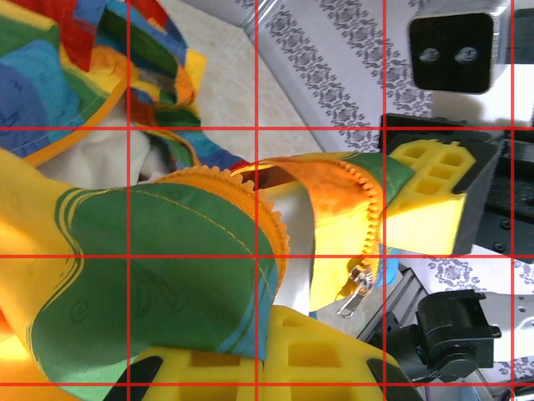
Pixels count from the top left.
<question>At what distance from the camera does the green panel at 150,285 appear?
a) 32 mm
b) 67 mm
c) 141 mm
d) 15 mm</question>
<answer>b</answer>
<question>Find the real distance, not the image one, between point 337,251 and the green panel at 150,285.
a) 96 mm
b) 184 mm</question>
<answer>a</answer>
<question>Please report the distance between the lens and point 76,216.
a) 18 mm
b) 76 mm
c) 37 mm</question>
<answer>b</answer>
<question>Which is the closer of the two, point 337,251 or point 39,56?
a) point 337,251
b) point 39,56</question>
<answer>a</answer>
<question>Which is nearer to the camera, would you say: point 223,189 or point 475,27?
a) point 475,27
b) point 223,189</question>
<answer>b</answer>
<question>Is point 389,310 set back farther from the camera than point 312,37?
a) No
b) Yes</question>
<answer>a</answer>
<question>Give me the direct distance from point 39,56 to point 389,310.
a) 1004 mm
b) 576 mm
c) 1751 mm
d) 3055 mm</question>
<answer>b</answer>
